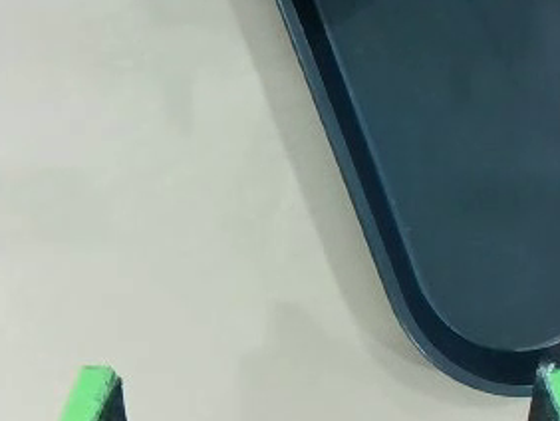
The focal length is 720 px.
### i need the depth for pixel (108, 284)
approx. 23.6 cm

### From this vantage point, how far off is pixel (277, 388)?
approx. 24.5 cm

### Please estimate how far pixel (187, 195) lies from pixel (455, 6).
approx. 11.3 cm

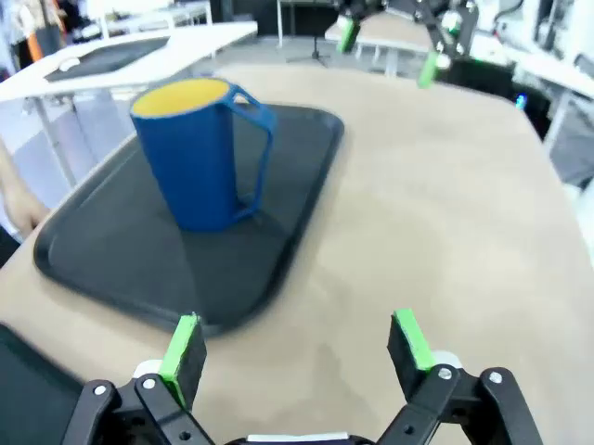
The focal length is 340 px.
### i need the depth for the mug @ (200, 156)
approx. 22.9 cm

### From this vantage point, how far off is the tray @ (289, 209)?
approx. 30.5 cm

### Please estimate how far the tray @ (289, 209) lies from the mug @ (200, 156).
approx. 10.4 cm

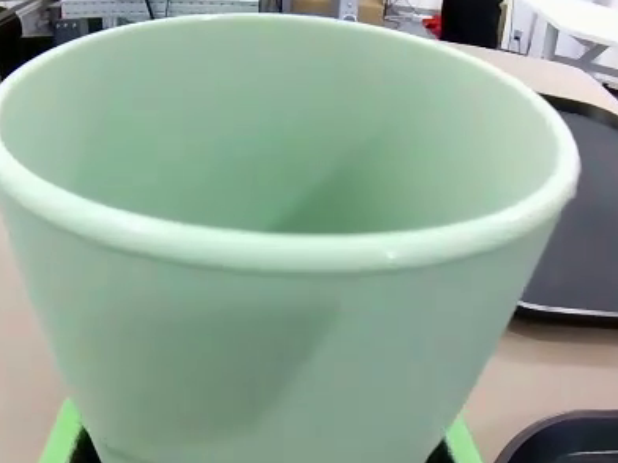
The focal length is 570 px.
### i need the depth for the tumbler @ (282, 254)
approx. 4.7 cm

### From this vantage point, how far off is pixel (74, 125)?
approx. 9.2 cm

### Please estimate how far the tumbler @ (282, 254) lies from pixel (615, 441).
approx. 23.1 cm

